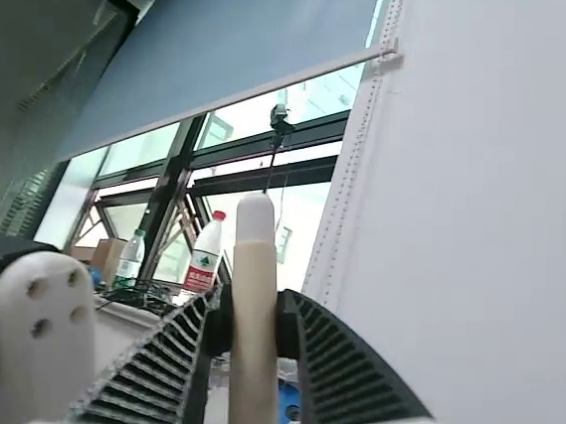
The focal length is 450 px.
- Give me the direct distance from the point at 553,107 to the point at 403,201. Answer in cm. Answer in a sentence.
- It comes to 21.1 cm.
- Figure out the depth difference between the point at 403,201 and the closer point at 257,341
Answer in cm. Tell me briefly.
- Estimated 50.2 cm.
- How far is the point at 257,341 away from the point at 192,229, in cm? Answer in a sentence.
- My estimate is 115.4 cm.
